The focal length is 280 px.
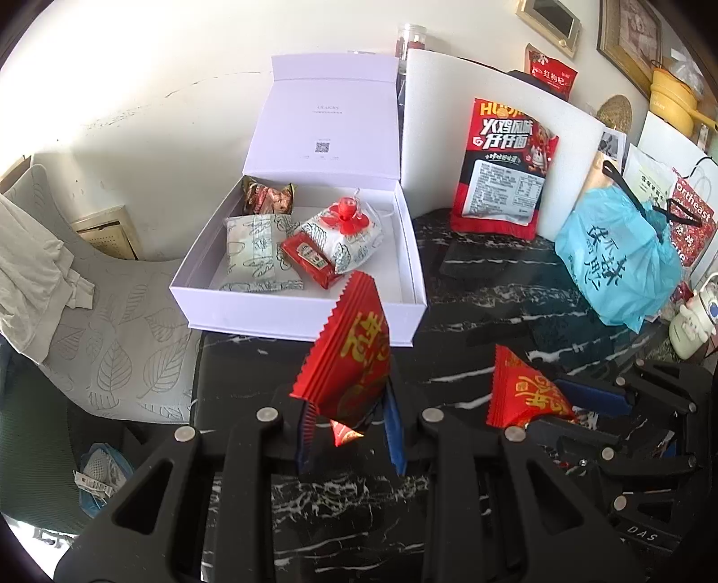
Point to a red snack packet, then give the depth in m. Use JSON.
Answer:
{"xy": [350, 359], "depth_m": 0.081}

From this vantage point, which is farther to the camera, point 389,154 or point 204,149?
point 204,149

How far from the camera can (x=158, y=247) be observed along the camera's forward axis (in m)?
0.712

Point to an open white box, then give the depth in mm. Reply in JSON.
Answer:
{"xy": [251, 314], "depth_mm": 224}

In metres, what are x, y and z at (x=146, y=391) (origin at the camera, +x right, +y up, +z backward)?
(-0.439, -0.224, -0.442)

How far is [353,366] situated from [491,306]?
0.266 meters

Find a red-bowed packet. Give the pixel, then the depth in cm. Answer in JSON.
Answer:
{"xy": [348, 220], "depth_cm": 29.5}

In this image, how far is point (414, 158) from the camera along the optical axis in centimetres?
32.0

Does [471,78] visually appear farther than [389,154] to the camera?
No

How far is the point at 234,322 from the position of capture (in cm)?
23.4

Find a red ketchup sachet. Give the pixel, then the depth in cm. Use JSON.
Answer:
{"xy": [310, 263], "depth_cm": 27.8}

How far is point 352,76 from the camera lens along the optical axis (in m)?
0.386

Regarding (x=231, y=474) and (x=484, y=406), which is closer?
(x=231, y=474)

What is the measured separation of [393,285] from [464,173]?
0.198m

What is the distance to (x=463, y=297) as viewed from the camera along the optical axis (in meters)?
0.298

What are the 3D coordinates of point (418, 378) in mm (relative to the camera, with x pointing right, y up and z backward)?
(60, -81, -230)

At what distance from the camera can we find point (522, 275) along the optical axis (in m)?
0.333

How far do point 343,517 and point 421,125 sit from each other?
1.329 ft

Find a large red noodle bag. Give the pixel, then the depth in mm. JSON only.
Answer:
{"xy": [507, 166], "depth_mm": 314}

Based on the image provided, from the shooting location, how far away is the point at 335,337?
0.080 m

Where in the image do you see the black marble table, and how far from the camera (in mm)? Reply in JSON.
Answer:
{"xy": [471, 314], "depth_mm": 282}

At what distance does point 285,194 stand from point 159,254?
67.6 centimetres

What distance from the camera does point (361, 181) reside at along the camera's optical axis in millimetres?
360
